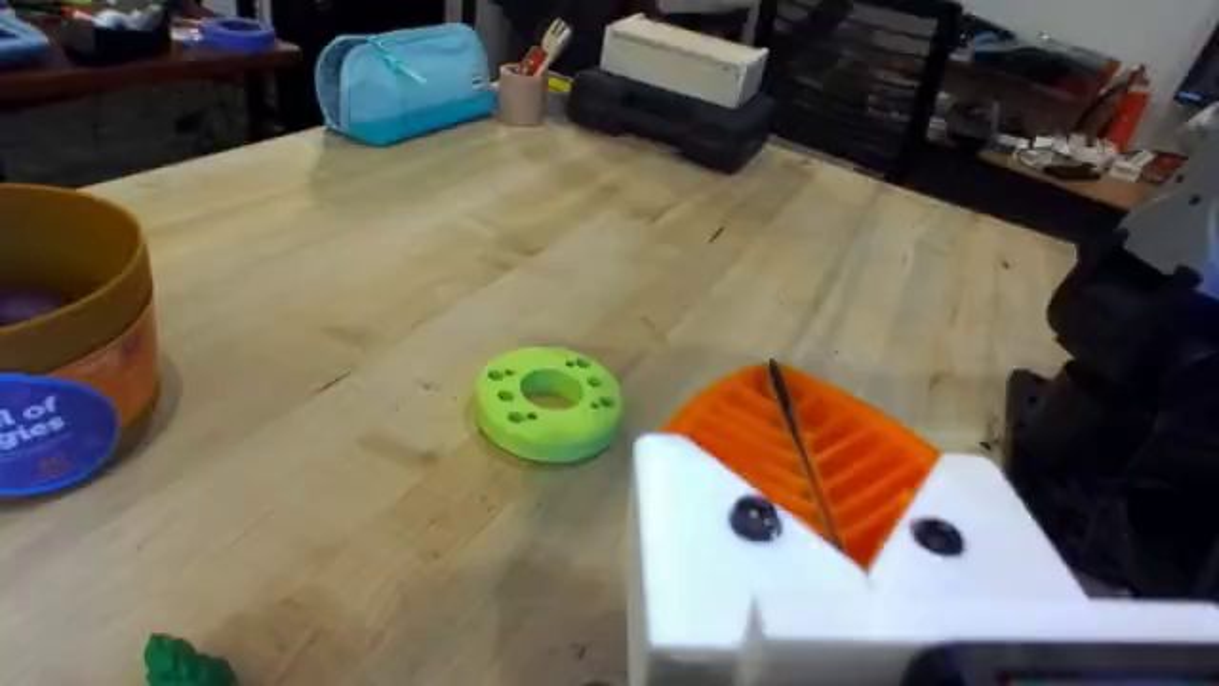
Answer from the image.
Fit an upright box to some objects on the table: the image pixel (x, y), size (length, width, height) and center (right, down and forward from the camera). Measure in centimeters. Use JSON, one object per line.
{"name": "lime green ring", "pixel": [505, 412], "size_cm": [8.4, 8.0, 2.1], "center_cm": [-3.7, 4.0, 41.9]}

